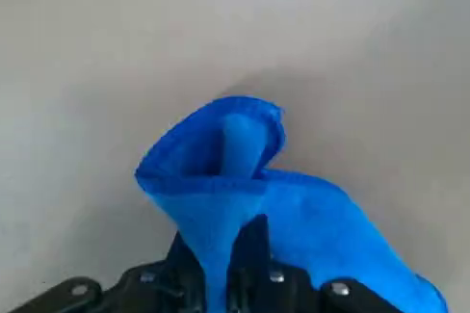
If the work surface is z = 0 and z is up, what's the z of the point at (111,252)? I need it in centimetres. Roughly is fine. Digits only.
0
